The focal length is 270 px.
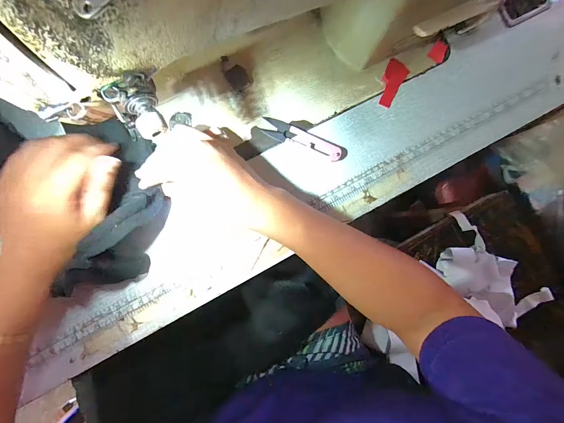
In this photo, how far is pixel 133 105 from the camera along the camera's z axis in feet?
0.65

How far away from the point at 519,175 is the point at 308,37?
0.69m

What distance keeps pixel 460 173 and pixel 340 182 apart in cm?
70.0

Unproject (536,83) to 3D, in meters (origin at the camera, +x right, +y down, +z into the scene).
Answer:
(0.346, -0.175, 0.374)

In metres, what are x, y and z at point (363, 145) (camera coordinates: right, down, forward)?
(0.104, -0.084, 0.352)

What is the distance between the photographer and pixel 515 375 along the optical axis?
20.9 cm

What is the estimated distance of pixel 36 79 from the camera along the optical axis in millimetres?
145

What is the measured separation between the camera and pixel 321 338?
42.1 centimetres

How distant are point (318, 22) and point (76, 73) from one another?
29.8 centimetres

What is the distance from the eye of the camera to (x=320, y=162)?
0.34m

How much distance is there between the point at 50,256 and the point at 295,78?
31.8 centimetres

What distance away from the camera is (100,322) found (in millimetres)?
302

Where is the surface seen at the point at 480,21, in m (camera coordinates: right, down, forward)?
(0.265, -0.254, 0.367)

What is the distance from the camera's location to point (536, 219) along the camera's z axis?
0.67 metres

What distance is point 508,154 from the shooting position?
72.2 centimetres

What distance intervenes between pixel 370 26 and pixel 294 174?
0.584 feet

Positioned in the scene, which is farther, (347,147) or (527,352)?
(347,147)

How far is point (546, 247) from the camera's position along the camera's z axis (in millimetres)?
744

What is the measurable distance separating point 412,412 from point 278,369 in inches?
8.88

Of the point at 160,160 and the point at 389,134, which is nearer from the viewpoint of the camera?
the point at 160,160

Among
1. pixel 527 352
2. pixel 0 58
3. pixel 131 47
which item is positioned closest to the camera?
pixel 0 58

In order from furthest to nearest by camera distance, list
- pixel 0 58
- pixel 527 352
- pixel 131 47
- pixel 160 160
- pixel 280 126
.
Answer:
pixel 280 126 → pixel 160 160 → pixel 527 352 → pixel 131 47 → pixel 0 58

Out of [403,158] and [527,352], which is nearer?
[527,352]
